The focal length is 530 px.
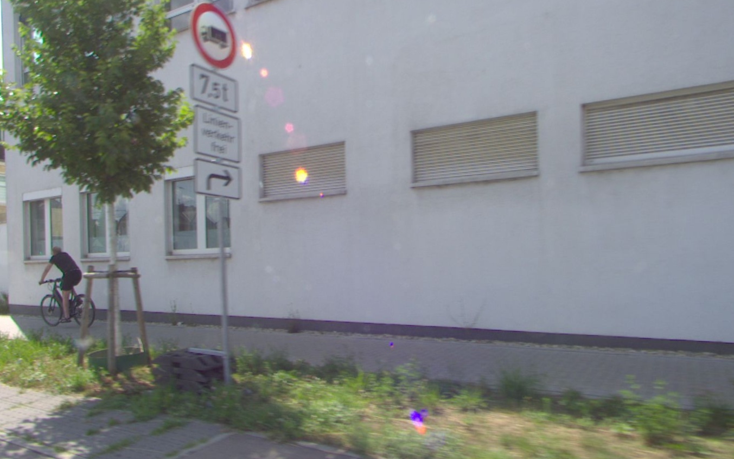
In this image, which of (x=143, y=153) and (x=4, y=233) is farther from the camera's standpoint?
(x=4, y=233)

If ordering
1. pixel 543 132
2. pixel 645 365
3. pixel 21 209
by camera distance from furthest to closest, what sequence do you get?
1. pixel 21 209
2. pixel 543 132
3. pixel 645 365

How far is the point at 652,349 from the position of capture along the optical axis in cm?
687

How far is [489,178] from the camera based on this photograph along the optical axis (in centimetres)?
800

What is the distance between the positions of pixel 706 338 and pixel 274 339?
620 centimetres

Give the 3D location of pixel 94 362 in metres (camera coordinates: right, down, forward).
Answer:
(-3.29, 1.54, 6.24)

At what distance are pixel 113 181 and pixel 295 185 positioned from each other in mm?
4060

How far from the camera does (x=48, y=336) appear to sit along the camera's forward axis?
396 inches

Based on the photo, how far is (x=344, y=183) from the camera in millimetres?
9475

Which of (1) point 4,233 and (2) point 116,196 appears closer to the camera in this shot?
(2) point 116,196

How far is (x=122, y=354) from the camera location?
660 cm

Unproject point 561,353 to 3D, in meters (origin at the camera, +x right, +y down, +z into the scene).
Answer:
(2.56, 1.57, 7.01)

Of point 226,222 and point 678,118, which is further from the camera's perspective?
point 226,222

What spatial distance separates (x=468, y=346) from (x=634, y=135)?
139 inches

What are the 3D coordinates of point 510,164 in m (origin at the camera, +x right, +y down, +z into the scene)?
(2.12, -0.92, 8.04)

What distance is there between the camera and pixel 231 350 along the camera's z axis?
7.39 metres

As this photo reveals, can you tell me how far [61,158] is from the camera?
6.41 meters

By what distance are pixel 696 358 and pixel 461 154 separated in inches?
161

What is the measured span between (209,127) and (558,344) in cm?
539

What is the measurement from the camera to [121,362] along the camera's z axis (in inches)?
247

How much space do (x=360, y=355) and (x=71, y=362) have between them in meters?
3.90

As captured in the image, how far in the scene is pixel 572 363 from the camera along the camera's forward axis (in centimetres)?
640

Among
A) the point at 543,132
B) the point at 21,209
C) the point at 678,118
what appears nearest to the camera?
the point at 678,118
